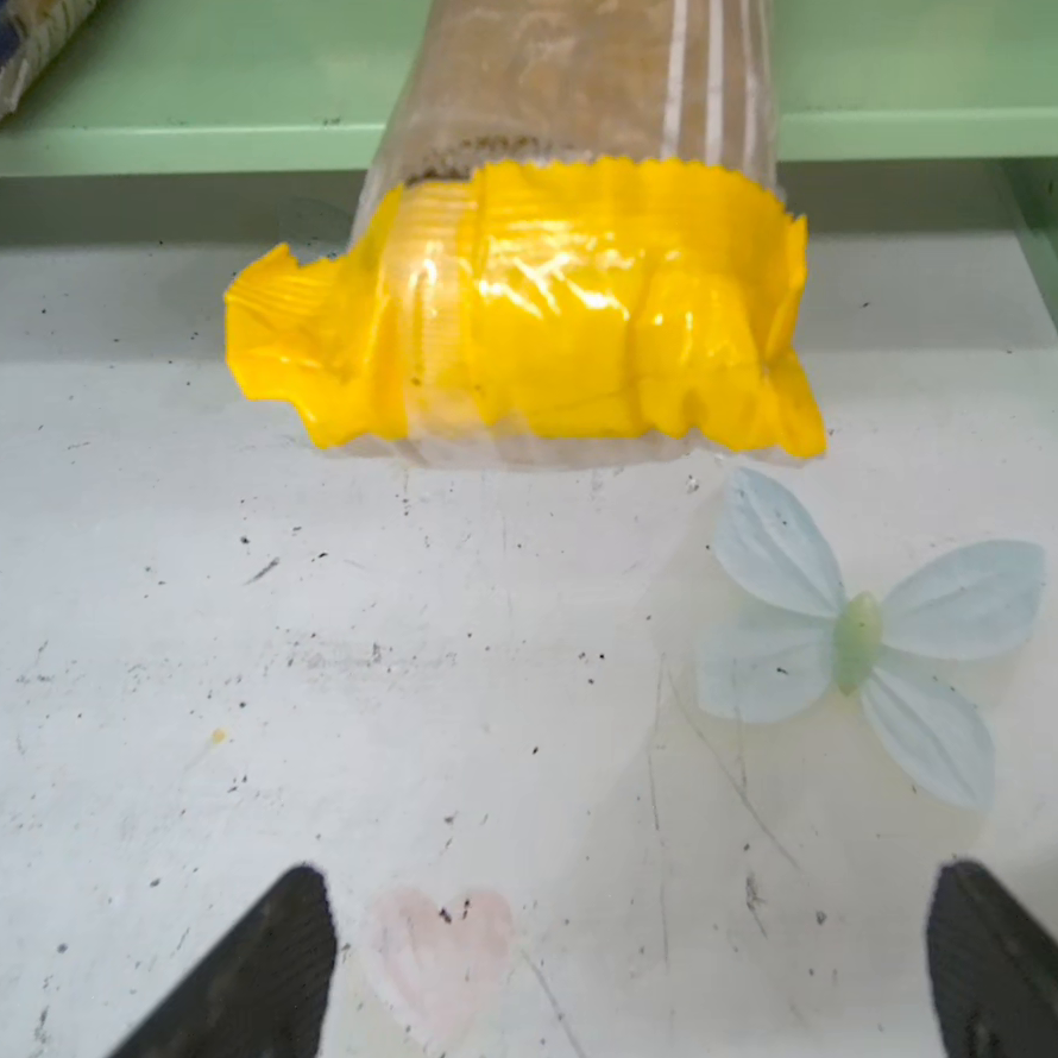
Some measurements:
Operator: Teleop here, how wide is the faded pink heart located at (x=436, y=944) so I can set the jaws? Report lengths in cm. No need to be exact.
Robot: Just about 3 cm.
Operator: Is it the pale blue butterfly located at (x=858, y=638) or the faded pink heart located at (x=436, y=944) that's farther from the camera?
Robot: The more distant is the pale blue butterfly.
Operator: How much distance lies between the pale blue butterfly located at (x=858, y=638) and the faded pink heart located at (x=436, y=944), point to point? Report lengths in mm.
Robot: They're about 138 mm apart.
